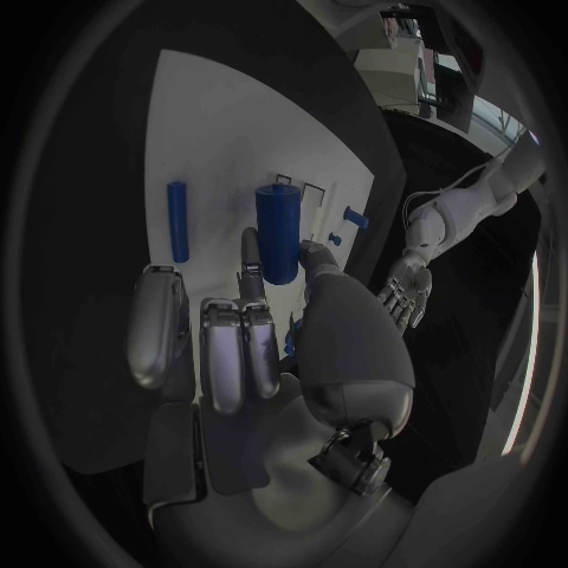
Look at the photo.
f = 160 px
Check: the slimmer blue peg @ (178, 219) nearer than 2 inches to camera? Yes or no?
No
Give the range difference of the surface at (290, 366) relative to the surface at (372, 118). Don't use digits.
Ten inches
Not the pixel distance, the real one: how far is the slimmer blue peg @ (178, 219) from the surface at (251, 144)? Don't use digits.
Three inches
